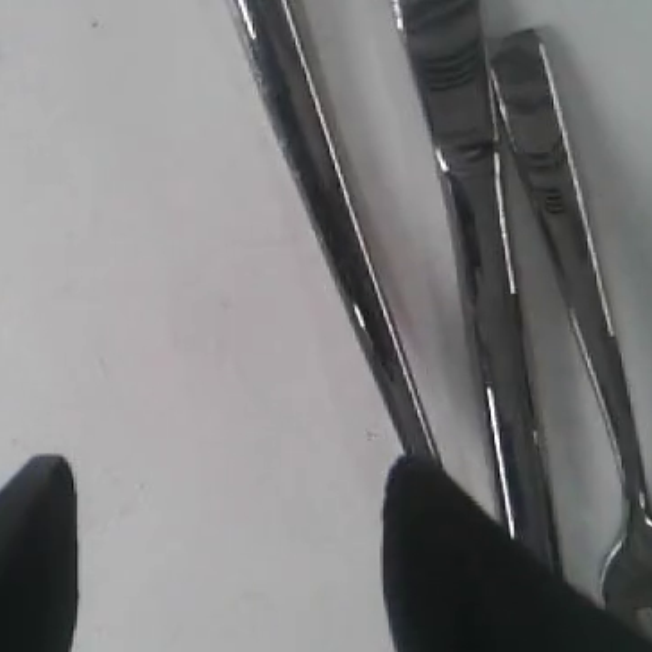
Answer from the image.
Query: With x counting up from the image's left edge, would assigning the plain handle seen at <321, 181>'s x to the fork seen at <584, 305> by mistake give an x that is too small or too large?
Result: too small
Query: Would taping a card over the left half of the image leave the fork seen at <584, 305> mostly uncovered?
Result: yes
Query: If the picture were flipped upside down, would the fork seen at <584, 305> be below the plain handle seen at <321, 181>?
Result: no
